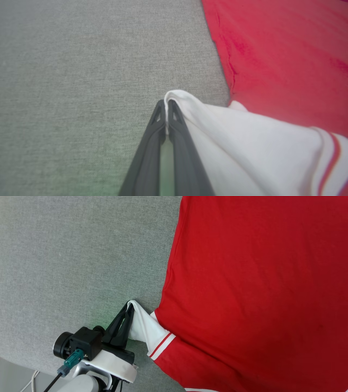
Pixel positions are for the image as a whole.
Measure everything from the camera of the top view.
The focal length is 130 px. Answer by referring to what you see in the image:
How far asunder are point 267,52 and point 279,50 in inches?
0.63

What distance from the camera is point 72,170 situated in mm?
86

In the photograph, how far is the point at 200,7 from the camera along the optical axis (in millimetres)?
170

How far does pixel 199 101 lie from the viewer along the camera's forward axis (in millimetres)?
103

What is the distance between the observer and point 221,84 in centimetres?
11.5

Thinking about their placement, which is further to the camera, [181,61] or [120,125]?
[181,61]

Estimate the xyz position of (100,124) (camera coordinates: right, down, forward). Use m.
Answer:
(-0.056, 0.023, 0.099)

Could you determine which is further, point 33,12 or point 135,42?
point 33,12

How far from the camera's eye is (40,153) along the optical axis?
3.52 inches

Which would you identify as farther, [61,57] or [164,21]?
[164,21]

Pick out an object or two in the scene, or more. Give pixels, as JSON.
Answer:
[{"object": "white cloth", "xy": [244, 141]}]

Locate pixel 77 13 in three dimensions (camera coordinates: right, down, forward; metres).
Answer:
(-0.125, -0.103, 0.164)

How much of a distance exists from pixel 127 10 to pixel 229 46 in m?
0.133

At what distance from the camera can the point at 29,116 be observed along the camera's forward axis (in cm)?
10.1

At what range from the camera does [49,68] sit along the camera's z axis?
0.121m

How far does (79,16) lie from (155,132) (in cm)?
18.3

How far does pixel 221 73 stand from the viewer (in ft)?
0.394

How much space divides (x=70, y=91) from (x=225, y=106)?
130mm
